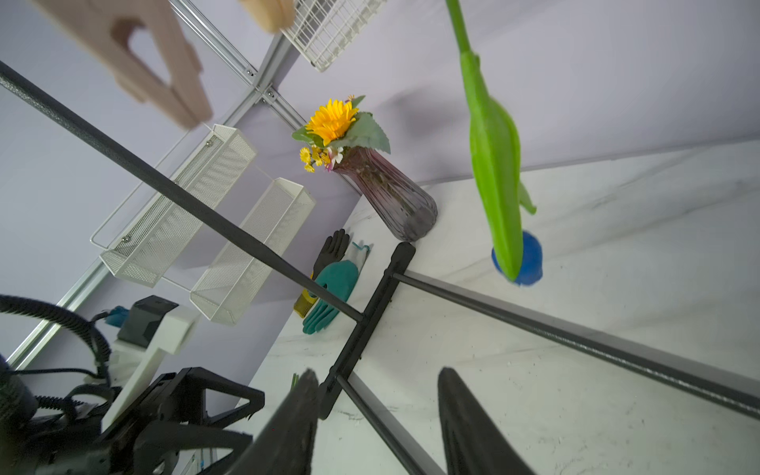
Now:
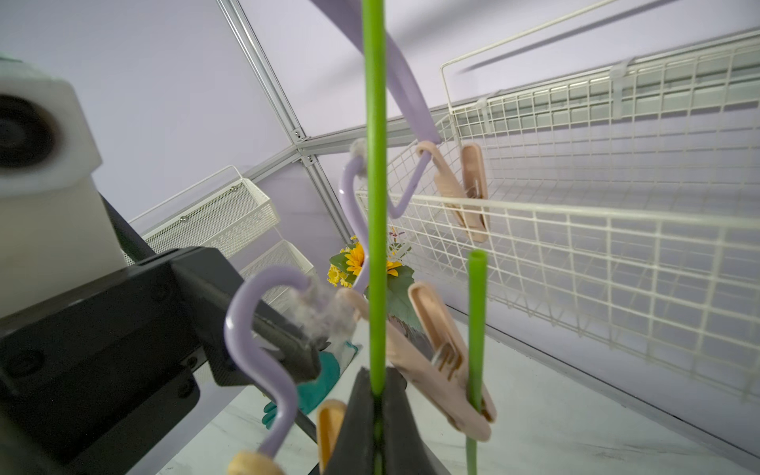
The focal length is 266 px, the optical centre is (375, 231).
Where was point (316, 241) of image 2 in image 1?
[307, 177]
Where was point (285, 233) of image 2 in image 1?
[270, 172]
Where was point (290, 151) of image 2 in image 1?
[249, 92]
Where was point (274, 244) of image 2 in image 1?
[266, 188]
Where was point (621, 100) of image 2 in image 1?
out of view
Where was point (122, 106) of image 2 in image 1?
[79, 93]
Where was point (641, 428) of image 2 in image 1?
[631, 166]
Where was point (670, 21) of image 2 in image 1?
out of view
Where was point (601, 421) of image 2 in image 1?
[593, 182]
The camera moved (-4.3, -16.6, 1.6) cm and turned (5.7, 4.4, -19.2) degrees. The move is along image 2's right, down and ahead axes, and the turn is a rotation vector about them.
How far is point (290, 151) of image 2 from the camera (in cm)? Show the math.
In image 1: (249, 92)
Lens distortion: small, but non-square pixels can throw off triangulation
Depth by eye: about 66.2 cm
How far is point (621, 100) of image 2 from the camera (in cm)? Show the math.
In image 1: out of view, so can't triangulate
Depth by eye: about 18.8 cm
